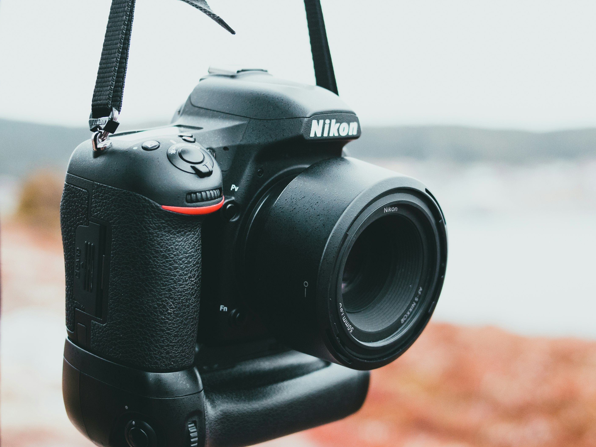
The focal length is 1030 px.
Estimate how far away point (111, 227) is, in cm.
36.7
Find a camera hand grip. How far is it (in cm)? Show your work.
Pixel: (277, 398)
Edge pixels: (206, 413), (367, 378)
Span in the image = √((367 - 206)² + (413 - 378)²) = 165 px
Physical span ≈ 6.4 cm
Distance from the camera = focal length × physical span / span in the image = 1030 × 6.4 / 165 = 40.0 cm
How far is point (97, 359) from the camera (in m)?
0.377
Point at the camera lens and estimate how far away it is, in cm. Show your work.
Pixel: (346, 260)
Edge pixels: (295, 172), (400, 354)
Span in the image = √((400 - 295)² + (354 - 172)²) = 210 px
Physical span ≈ 7.8 cm
Distance from the camera = focal length × physical span / span in the image = 1030 × 7.8 / 210 = 38.3 cm
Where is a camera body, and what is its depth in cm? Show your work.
Pixel: (237, 272)
Edge pixels: (71, 416), (366, 163)
Span in the image = √((366 - 71)² + (416 - 163)²) = 389 px
Physical span ≈ 14.4 cm
Distance from the camera = focal length × physical span / span in the image = 1030 × 14.4 / 389 = 38.1 cm
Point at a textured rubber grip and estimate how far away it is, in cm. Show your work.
Pixel: (135, 277)
Edge pixels: (105, 185), (165, 371)
Span in the image = √((165 - 105)² + (371 - 185)²) = 195 px
Physical span ≈ 7.0 cm
Distance from the camera = focal length × physical span / span in the image = 1030 × 7.0 / 195 = 37.0 cm
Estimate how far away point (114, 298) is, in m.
0.368
